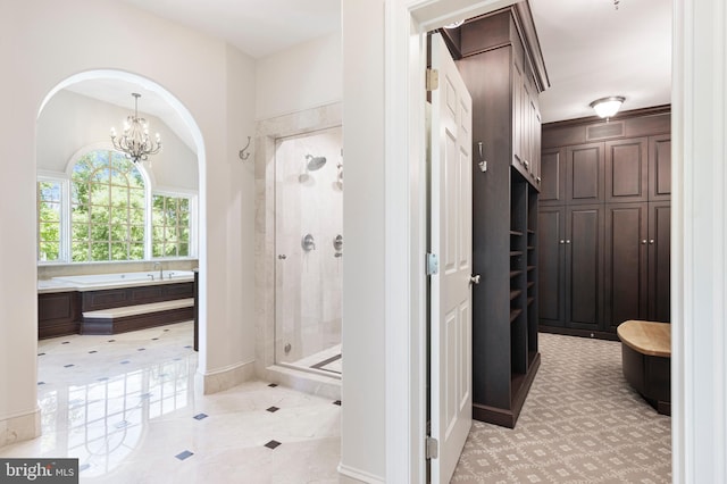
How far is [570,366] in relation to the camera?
12.1 ft

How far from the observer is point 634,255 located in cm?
454

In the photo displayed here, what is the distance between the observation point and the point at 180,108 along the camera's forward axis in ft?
9.50

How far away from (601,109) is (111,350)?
623cm

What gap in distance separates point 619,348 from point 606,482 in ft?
9.97

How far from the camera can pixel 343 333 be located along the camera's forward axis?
172 cm

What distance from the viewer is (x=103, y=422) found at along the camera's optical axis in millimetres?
2439

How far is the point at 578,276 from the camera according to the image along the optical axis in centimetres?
482

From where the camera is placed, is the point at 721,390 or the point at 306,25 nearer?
the point at 721,390

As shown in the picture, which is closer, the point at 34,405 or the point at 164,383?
the point at 34,405

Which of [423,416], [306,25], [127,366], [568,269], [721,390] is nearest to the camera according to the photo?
[721,390]

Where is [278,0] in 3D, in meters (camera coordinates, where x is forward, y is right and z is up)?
(2.54, -0.59, 1.69)

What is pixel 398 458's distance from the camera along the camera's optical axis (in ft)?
4.99

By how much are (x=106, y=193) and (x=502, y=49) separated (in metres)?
6.32

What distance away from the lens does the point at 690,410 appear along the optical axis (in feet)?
3.26

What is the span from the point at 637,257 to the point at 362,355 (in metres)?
4.48

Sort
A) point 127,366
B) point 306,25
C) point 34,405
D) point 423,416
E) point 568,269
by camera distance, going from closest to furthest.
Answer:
point 423,416 < point 34,405 < point 306,25 < point 127,366 < point 568,269

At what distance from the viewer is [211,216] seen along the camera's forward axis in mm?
2979

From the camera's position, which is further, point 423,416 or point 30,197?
point 30,197

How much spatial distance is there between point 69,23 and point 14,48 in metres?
0.38

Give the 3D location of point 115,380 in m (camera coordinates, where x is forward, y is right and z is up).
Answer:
(3.21, -2.20, -1.22)

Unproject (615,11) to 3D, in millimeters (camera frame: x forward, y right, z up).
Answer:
(2559, 1777, 1624)

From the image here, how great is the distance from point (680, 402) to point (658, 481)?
1.31 metres
